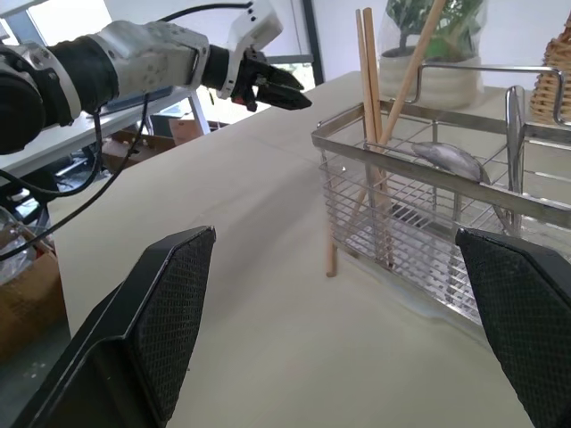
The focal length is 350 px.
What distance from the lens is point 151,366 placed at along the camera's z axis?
0.204 feet

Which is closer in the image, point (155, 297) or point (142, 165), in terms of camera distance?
point (155, 297)

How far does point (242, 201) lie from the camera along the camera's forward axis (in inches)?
19.89

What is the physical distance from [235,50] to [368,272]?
0.273 meters

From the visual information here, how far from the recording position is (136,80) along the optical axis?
12.99 inches

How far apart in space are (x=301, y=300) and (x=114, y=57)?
27.7cm

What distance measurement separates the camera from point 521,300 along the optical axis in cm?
7.3

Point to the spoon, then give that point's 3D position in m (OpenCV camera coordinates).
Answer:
[448, 160], at (0.101, -0.031, 0.210)

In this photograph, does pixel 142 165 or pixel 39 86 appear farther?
pixel 142 165

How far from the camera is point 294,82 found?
441mm

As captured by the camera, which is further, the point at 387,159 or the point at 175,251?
the point at 387,159

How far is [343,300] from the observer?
322 mm

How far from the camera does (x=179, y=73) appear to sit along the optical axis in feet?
1.204

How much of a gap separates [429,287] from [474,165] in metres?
0.140

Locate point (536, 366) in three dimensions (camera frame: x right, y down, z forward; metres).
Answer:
(0.051, 0.031, 0.068)

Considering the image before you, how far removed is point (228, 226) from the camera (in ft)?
1.506

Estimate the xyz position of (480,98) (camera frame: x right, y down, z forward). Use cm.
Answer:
(38.5, -21.9, 66.9)

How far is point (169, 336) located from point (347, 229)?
312mm
